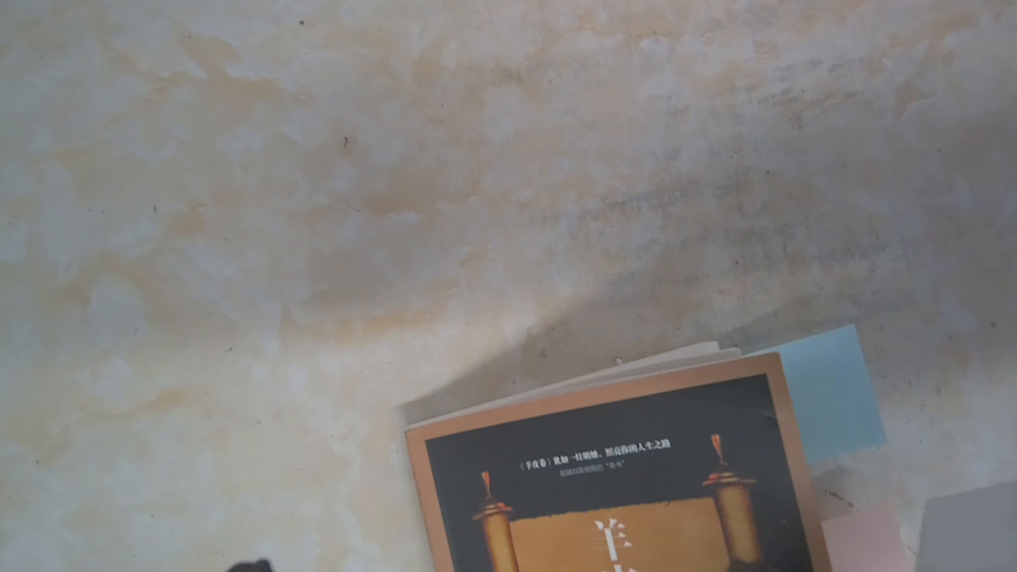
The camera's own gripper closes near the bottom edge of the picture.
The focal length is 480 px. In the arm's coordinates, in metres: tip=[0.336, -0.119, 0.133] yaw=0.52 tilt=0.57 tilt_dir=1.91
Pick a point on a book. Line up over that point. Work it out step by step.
Book: pixel (600, 495)
Spot straight below the gripper: (451, 455)
Offset right in the picture ≈ 0.053 m
Offset up in the picture ≈ -0.012 m
Picture right, in the arm's axes = (cos(yaw), sin(yaw)) = (cos(0.52), sin(0.52)) = (0.868, 0.497)
Picture up, in the arm's axes = (-sin(yaw), cos(yaw)) = (-0.497, 0.868)
Move = offset right × picture right + offset up × picture up = 0.053 × (0.868, 0.497) + (-0.012) × (-0.497, 0.868) = (0.052, 0.016) m
New position = tip + move = (0.336, -0.119) + (0.052, 0.016) = (0.388, -0.103) m
Distance to move = √(0.052² + 0.016²) = 0.054 m
Lined up before moving (within 0.02 m)? 0.054 ≥ 0.02, so no
